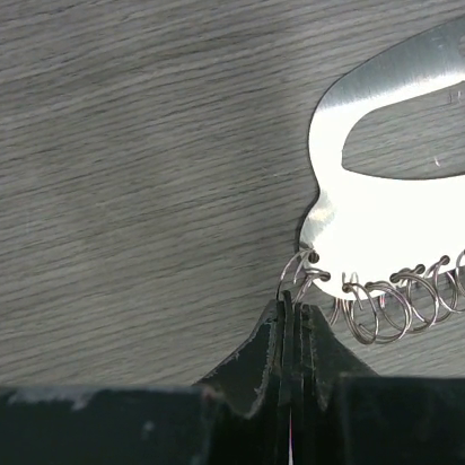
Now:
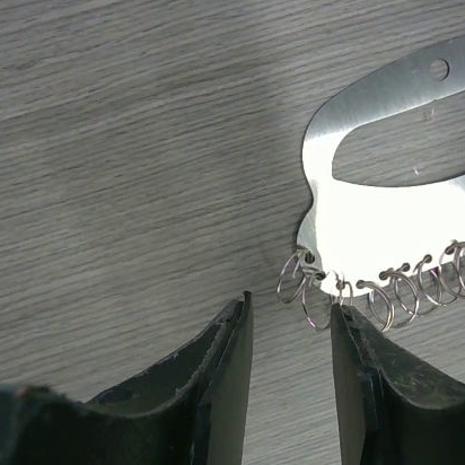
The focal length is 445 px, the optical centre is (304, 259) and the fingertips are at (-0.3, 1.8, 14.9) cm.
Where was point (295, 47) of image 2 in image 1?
[303, 15]
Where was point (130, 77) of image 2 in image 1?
[110, 45]
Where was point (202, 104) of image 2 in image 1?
[195, 79]
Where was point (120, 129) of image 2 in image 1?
[99, 107]
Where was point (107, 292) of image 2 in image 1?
[88, 291]
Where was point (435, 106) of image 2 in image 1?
[462, 88]
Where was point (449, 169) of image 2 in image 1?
out of view
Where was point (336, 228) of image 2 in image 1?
[345, 224]
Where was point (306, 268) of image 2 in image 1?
[309, 268]
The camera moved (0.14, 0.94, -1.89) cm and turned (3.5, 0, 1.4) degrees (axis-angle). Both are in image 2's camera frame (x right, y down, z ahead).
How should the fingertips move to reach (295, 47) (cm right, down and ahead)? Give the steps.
Match in image 1: (303, 15)
Lens distortion: small
With the camera's turn undone = (303, 15) rotated by (-3.5, 0, -1.4) degrees = (298, 49)
Disparity in x = 298 - 295 = 3 px, too small to triangulate
Depth by eye: about 15.9 cm
Right of the camera = (x - centre x) * depth / focal length = (295 - 304) * 15.9 / 445 = -0.3 cm
Down from the camera = (y - centre y) * depth / focal length = (47 - 259) * 15.9 / 445 = -7.6 cm
Offset = (right, down, depth) - fingertips = (-0.3, -7.6, 15.9) - (-0.3, 1.8, 14.9) = (0.0, -9.4, 1.0) cm
Would the fingertips close on that exact spot? no
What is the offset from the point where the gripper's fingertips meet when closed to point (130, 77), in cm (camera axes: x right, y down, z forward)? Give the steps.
Match in image 1: (110, 45)
Lens distortion: small
With the camera's turn undone = (110, 45) rotated by (-3.5, 0, -1.4) degrees = (110, 82)
Disparity in x = 110 - 130 = -20 px
Pixels from centre = 110 - 304 = -194 px
Depth = (focal length * move right - pixels from centre * move ahead) / disparity = (445 * 0.14 - (-194) * (-1.89)) / (-20) = (62.3 - 366.66) / (-20) = -304.36 / (-20) = 15.2 cm
Right of the camera = (x - centre x) * depth / focal length = (130 - 304) * 15.2 / 445 = -5.9 cm
Down from the camera = (y - centre y) * depth / focal length = (77 - 259) * 15.2 / 445 = -6.2 cm
Offset = (right, down, depth) - fingertips = (-5.9, -6.2, 15.2) - (-0.3, 1.8, 14.9) = (-5.6, -8.0, 0.3) cm
Would the fingertips close on that exact spot? no
